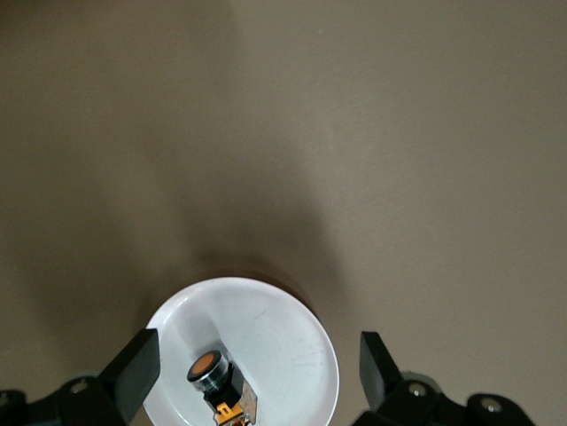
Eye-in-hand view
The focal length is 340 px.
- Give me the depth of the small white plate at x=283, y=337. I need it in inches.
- Around 12.5 inches.
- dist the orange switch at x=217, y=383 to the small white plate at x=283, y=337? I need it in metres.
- Straight line: 0.070 metres.
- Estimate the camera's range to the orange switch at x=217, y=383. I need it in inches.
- Looks like 11.4 inches.
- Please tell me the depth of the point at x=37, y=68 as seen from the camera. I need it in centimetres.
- Around 31.3 centimetres.
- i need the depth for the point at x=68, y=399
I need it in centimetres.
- I'd say 10.0 centimetres.
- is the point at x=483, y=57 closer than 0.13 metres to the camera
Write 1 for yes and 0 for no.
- 0
